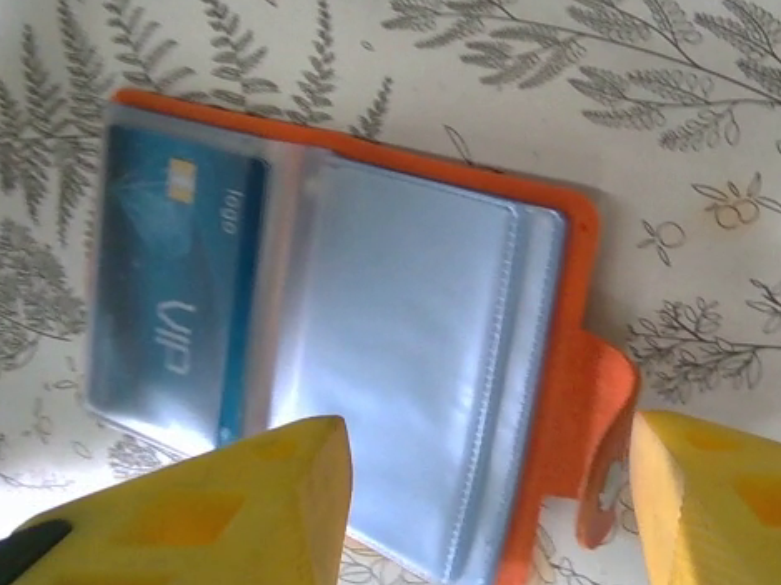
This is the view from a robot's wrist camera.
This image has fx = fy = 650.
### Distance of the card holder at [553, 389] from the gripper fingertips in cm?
Roughly 5.5 centimeters.

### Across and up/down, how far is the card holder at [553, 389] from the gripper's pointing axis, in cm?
Right by 1.5 centimeters; down by 2.9 centimeters.

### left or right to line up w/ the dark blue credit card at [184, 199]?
Left.

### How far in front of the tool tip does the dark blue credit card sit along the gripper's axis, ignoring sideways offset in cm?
Roughly 8.7 centimeters.

